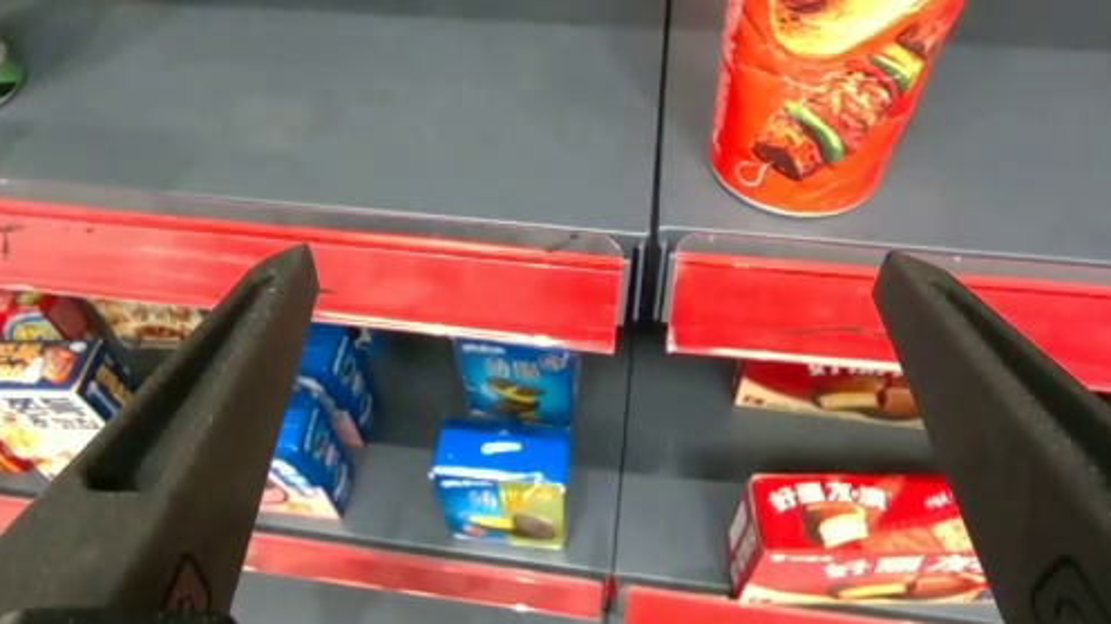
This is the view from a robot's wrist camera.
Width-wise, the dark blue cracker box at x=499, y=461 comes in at 9.1 cm.
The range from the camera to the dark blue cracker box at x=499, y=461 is 49.7 cm.
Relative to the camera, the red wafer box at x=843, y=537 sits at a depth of 48.6 cm.
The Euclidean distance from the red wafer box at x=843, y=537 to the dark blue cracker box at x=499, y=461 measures 23.6 cm.
